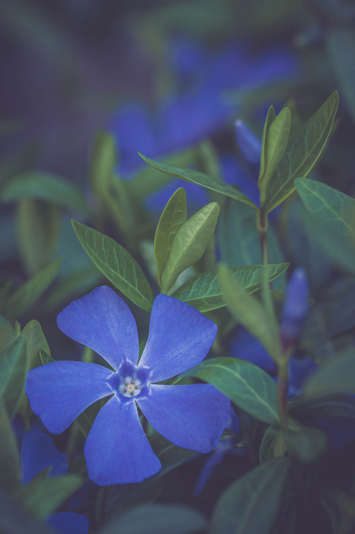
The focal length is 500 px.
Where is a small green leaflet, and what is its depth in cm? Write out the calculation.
Pixel: (301, 154)
Edge pixels: (265, 210), (337, 92)
Span in pixels = √((337 − 265)² + (210 − 92)²) = 138 px
Real span ≈ 2.3 cm
Distance from the camera = focal length × real span / span in pixels = 500 × 2.3 / 138 = 8.3 cm
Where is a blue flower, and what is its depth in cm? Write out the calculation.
Pixel: (131, 385)
Edge pixels: (64, 309), (203, 452)
Span in pixels = √((203 − 64)² + (452 − 309)²) = 199 px
Real span ≈ 3.0 cm
Distance from the camera = focal length × real span / span in pixels = 500 × 3.0 / 199 = 7.5 cm
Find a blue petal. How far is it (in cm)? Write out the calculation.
Pixel: (186, 414)
Edge pixels: (136, 400), (225, 425)
Span in pixels = √((225 − 136)² + (425 − 400)²) = 92 px
Real span ≈ 1.3 cm
Distance from the camera = focal length × real span / span in pixels = 500 × 1.3 / 92 = 7.1 cm
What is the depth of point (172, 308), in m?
0.076
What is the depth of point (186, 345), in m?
0.076
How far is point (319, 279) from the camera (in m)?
0.109
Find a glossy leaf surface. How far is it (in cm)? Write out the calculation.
Pixel: (211, 288)
Edge pixels: (172, 296), (288, 264)
Span in pixels = √((288 − 172)² + (296 − 264)²) = 120 px
Real span ≈ 1.8 cm
Distance from the camera = focal length × real span / span in pixels = 500 × 1.8 / 120 = 7.5 cm
